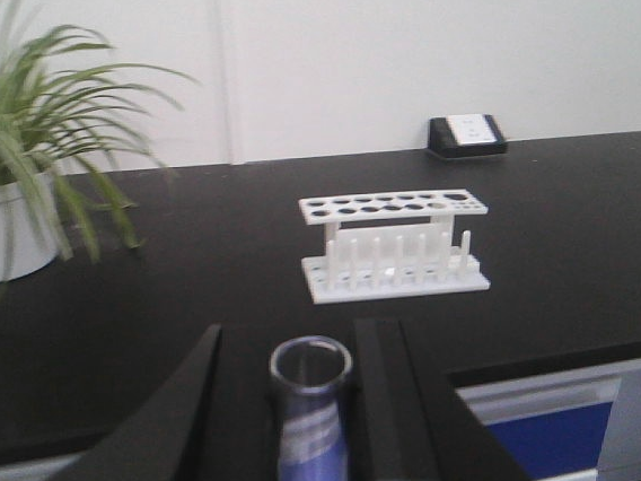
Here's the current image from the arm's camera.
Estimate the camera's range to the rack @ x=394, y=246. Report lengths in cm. around 68.8 centimetres
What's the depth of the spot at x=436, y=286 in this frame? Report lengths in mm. around 678 millimetres
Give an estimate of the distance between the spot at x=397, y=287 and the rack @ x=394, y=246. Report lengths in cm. around 5.1 centimetres
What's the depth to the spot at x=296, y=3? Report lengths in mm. around 1073 millimetres
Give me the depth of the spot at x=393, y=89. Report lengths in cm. around 120.0 centimetres
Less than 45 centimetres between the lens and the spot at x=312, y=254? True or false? false
